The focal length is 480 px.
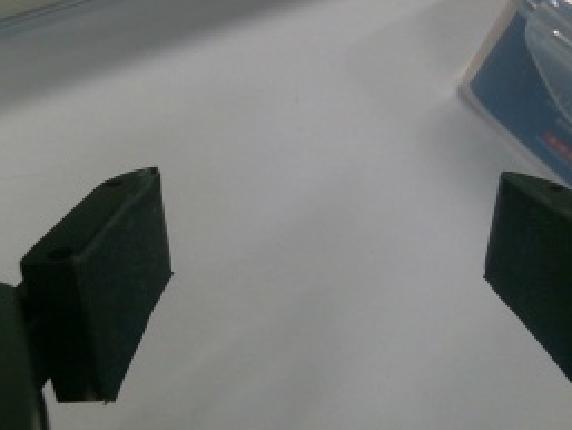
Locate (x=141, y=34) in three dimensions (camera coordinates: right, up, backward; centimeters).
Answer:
(-6.7, 8.4, -22.5)

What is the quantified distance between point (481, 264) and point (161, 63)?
0.536ft

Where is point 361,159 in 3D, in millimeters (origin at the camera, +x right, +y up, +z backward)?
(33, 24, -210)

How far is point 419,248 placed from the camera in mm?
192

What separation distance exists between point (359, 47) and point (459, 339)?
0.150 m

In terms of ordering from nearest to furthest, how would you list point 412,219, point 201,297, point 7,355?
point 7,355, point 201,297, point 412,219

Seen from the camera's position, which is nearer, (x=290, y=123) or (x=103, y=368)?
(x=103, y=368)

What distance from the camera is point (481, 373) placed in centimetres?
17.0

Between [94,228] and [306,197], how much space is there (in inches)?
4.86

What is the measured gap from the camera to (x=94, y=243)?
0.075m

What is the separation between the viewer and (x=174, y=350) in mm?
159

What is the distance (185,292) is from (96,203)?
8.5 cm

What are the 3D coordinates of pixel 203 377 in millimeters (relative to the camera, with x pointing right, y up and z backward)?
(-26, -52, -156)

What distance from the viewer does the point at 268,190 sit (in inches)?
7.66

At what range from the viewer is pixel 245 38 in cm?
23.5

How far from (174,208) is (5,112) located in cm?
8.0

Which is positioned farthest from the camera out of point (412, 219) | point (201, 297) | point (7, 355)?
point (412, 219)

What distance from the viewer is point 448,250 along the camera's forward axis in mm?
194

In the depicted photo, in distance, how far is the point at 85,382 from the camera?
77 millimetres

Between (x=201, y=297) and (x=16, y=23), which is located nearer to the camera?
(x=201, y=297)

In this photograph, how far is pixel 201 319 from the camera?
0.165m

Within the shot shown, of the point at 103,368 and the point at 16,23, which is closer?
the point at 103,368

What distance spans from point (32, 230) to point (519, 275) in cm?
15.6
